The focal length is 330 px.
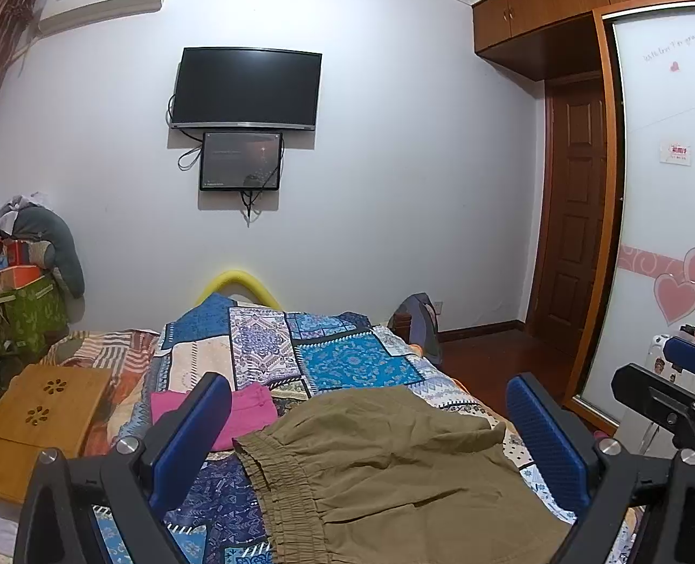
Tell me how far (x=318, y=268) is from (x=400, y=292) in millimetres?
547

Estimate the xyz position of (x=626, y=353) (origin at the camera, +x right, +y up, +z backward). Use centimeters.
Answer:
(121.1, -31.7, -104.2)

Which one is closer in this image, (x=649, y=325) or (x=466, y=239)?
(x=649, y=325)

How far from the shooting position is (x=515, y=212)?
2.21 meters

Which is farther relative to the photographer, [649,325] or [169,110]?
[169,110]

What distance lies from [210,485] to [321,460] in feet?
0.63

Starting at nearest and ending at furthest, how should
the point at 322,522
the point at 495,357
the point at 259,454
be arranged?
the point at 322,522 → the point at 259,454 → the point at 495,357

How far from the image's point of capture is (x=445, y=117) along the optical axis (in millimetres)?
1837

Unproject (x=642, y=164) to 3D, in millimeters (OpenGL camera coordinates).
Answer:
(1228, 500, -904)

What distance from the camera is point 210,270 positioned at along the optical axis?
5.308 feet

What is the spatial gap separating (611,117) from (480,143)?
105.3cm

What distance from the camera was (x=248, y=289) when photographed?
168.6 centimetres

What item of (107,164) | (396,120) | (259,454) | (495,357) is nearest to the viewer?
(259,454)

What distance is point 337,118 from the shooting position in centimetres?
163.8

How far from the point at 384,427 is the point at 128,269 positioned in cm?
157.8

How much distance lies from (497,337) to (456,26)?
2320 millimetres

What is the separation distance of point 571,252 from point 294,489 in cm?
233.0

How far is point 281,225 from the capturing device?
66.57 inches

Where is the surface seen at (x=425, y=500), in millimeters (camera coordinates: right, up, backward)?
(91, -266, -331)

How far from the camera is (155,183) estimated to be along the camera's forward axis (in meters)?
1.41

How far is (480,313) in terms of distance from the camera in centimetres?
232.0

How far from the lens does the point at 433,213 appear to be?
1.97 m

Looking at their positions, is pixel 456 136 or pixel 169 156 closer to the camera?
pixel 169 156
